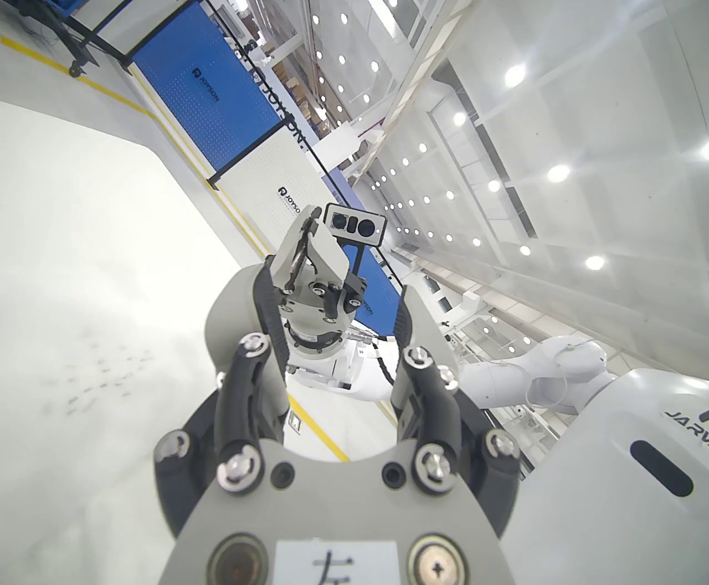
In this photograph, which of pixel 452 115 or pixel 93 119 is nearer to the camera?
pixel 93 119

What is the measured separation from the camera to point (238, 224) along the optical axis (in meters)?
3.058

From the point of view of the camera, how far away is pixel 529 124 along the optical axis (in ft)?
17.066

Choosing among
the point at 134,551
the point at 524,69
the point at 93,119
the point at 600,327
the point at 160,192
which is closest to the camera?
the point at 134,551

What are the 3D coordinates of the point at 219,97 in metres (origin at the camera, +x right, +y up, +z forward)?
(-1.300, 2.027, 2.640)

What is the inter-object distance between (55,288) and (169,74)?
356.8 centimetres

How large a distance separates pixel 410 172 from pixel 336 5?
4.936 metres

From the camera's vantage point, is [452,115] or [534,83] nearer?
[534,83]

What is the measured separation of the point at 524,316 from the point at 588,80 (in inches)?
214.82

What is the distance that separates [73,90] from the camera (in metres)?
1.525

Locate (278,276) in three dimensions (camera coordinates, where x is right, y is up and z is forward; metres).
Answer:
(-0.044, 0.011, 0.177)

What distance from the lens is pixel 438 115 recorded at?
266.63 inches

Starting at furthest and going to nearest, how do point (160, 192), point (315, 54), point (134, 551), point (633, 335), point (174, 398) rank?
point (315, 54), point (633, 335), point (160, 192), point (174, 398), point (134, 551)

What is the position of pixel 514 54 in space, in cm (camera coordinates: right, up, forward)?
(318.9, 445.1, 455.7)

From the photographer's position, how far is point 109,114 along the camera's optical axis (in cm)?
179.0

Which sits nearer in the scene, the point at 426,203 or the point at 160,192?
the point at 160,192

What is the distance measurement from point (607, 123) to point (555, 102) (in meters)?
0.993

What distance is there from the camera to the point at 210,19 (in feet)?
7.918

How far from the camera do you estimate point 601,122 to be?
411.6 centimetres

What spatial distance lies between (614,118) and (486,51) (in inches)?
107.66

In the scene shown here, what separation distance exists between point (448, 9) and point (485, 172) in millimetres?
3491

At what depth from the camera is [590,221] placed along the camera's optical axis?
17.150 ft

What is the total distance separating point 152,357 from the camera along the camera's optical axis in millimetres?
300
